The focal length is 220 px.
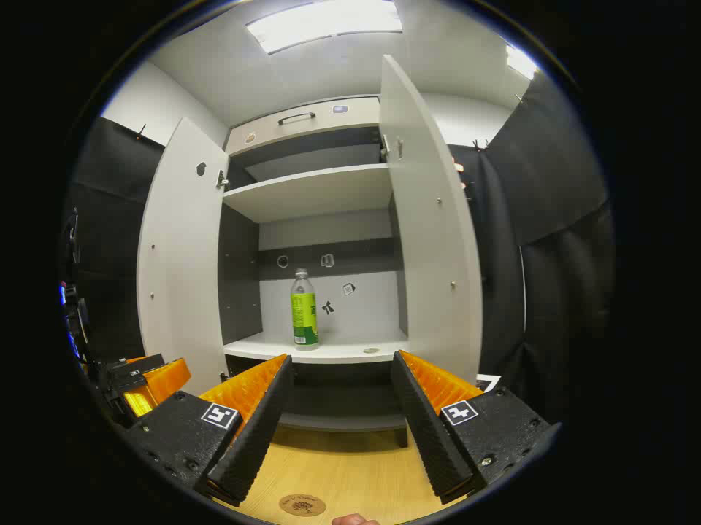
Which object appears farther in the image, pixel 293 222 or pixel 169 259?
pixel 293 222

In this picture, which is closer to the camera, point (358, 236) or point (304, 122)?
point (304, 122)

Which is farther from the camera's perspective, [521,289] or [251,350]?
[521,289]

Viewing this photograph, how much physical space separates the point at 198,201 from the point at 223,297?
1.008 feet

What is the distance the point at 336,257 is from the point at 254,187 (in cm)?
40.2

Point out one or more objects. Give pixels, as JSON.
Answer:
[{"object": "coaster", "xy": [302, 504]}]

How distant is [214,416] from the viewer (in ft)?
0.168

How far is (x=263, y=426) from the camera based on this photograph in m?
0.066

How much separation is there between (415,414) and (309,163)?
0.787m

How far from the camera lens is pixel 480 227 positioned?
34.91 inches

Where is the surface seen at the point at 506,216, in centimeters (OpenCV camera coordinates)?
(78.6, -28.0, 85.8)

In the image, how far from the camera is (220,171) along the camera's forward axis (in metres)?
0.507

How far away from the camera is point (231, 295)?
577mm

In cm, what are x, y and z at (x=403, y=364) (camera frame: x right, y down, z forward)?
(3.5, 7.2, 12.2)

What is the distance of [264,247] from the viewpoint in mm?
835

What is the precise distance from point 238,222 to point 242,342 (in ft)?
1.426

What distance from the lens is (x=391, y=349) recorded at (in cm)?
47.1

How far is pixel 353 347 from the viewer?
525 millimetres
